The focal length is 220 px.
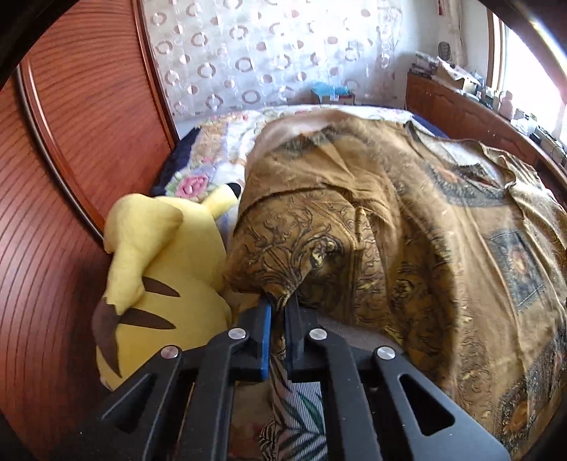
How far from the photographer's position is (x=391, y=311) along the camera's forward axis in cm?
12.2

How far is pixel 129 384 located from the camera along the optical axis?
0.142 ft

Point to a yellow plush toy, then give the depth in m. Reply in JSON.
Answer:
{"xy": [156, 277], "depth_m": 0.274}

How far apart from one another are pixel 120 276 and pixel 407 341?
30.3 centimetres

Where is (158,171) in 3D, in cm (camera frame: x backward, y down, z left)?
(-79.7, -28.2, 50.3)

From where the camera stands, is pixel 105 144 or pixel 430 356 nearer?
pixel 430 356

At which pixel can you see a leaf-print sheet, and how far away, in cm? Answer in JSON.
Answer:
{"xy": [301, 408], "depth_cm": 9.8}

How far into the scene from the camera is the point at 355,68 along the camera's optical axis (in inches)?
54.37

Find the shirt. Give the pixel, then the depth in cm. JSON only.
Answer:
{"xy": [408, 248], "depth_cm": 13.3}

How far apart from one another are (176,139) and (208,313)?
988mm

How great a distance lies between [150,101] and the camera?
2.283ft

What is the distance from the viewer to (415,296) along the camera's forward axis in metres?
0.117

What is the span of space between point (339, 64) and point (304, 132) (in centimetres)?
183.0

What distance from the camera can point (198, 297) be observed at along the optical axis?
303 mm

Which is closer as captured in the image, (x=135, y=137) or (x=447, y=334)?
(x=447, y=334)

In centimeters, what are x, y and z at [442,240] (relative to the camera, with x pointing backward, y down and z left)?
(-12.2, 0.2, -11.4)

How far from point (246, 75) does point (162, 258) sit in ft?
5.763

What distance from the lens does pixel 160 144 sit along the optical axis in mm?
813

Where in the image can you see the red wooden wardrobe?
(71, 142)

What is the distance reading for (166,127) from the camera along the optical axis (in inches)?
33.84

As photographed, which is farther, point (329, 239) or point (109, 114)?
point (109, 114)
